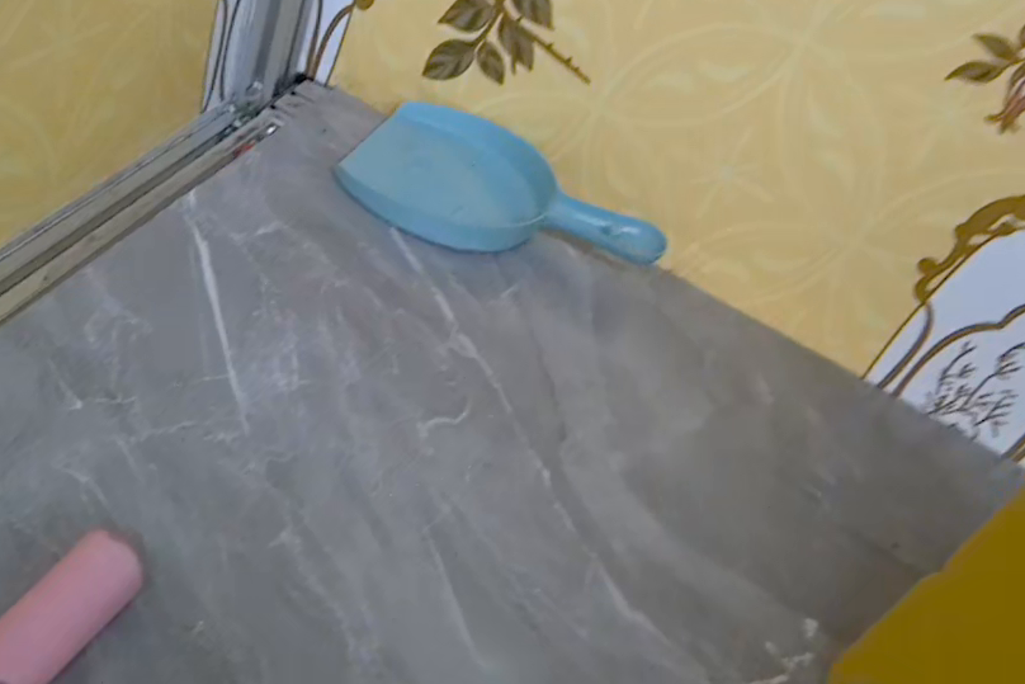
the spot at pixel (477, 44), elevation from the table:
3 inches
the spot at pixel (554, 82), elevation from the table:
3 inches
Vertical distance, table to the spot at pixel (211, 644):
0 inches
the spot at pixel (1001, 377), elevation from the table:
1 inch
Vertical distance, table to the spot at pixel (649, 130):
3 inches
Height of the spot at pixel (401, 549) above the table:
0 inches
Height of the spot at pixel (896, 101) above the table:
6 inches
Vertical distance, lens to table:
11 inches
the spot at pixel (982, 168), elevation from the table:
5 inches
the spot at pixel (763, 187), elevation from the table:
3 inches
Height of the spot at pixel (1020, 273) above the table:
4 inches
